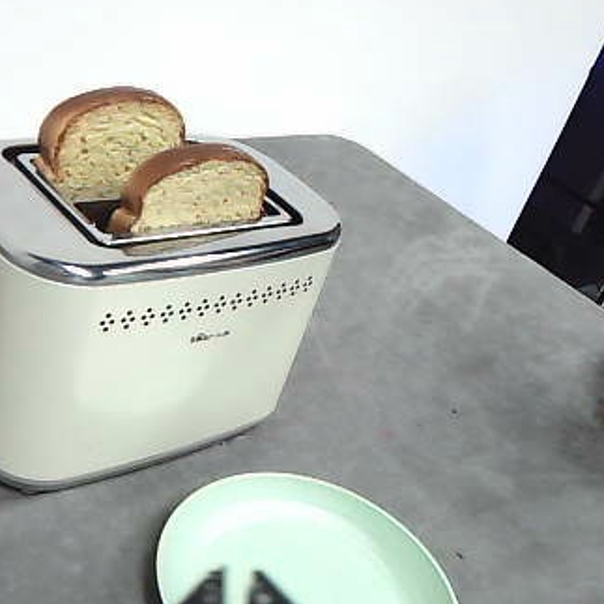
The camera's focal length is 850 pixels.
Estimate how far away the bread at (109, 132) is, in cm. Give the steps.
Actual size: about 8.7 cm
Edges: (51, 182), (155, 93)
Size in the image = sqrt((155 - 51)^2 + (182 - 93)^2) = 137 px
Depth = focal length * actual size / size in the image = 850 * 8.7 / 137 = 54.0 cm
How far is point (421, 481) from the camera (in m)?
0.683
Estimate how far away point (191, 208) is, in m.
0.496
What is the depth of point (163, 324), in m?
0.498
